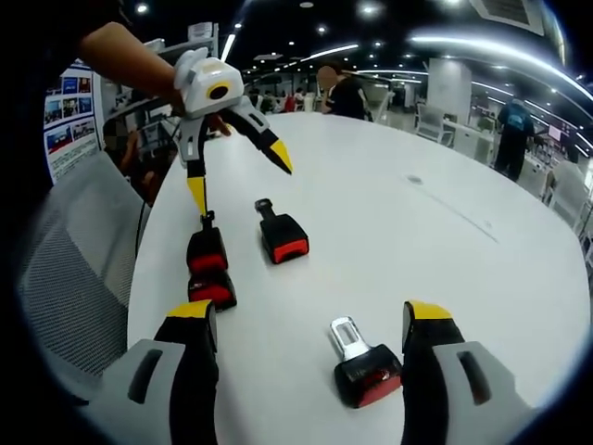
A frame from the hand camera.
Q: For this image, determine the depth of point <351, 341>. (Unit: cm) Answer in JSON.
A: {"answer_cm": 14.8}
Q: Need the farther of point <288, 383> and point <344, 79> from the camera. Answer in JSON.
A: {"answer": "point <344, 79>"}
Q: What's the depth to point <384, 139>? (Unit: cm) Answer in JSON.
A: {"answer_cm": 75.7}
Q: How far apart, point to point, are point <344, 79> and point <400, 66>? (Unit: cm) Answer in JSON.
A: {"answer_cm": 433.7}
